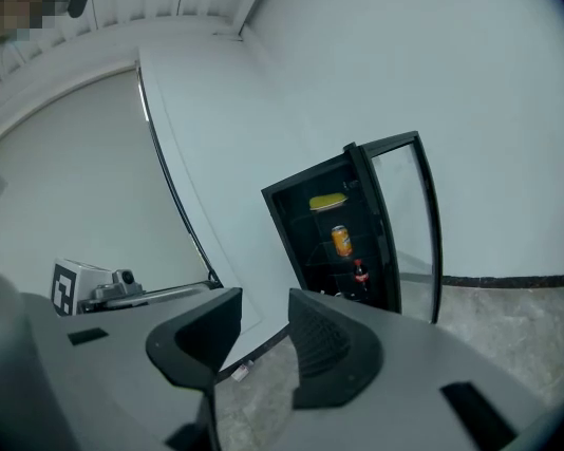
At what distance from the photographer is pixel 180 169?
787 mm

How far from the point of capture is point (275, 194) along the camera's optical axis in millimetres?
632

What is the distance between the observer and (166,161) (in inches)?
29.29

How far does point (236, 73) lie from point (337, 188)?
1288 mm

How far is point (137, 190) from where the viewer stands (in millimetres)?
785

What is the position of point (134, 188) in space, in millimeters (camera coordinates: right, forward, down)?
(-950, 772, -224)

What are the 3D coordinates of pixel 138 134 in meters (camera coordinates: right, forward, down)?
(-0.992, 0.756, -0.621)

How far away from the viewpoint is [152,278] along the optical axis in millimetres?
837

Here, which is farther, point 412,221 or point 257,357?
point 257,357

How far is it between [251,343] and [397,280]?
1.033m

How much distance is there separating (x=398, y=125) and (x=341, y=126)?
366 millimetres

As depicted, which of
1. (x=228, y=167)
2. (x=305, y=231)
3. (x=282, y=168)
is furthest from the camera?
(x=282, y=168)

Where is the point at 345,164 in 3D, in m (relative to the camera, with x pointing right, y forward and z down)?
(0.202, 0.462, -0.188)

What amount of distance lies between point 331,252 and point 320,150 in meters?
0.763

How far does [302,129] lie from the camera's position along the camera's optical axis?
3.753 ft

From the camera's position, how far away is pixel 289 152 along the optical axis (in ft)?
3.887

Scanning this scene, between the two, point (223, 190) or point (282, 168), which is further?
point (282, 168)

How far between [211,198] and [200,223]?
16.7 cm

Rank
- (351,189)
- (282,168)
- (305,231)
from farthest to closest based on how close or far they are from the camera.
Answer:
1. (282,168)
2. (305,231)
3. (351,189)

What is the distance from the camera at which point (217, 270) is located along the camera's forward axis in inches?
35.35

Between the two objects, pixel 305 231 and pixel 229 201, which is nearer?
pixel 305 231

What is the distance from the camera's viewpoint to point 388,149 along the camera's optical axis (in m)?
0.424

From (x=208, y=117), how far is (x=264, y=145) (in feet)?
1.440
